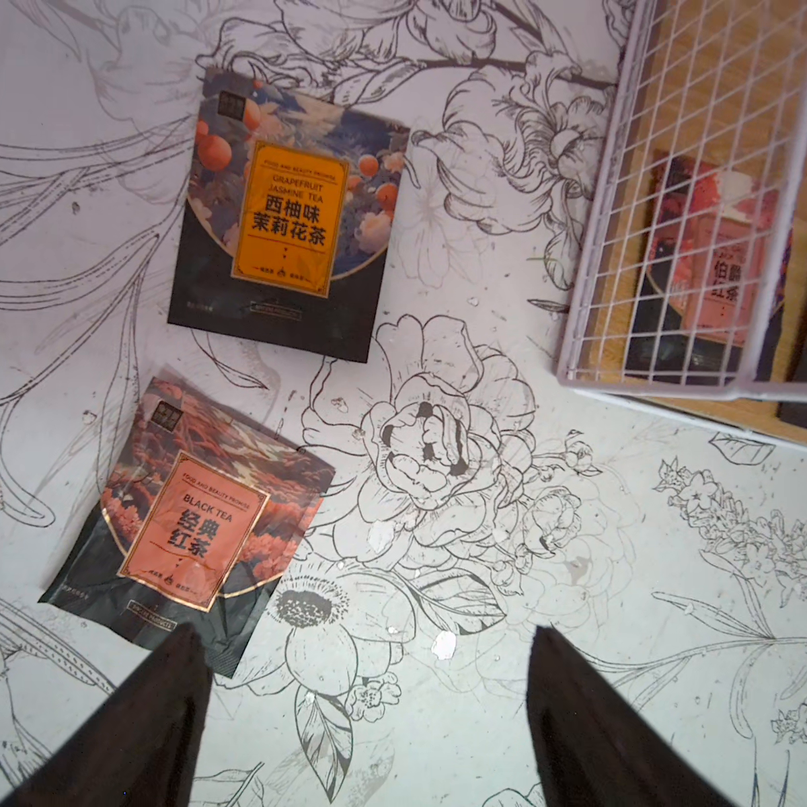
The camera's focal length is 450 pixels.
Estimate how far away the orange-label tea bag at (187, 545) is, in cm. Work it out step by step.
True span ≈ 5.0 cm
Edges: (162, 594), (224, 475)
Apparent span = √((224 - 162)² + (594 - 475)²) = 134 px
Depth = focal length · true span / apparent span = 450 · 5.0 / 134 = 16.8 cm
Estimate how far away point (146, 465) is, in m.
0.169
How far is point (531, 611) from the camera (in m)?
0.210
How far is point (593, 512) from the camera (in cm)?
21.3
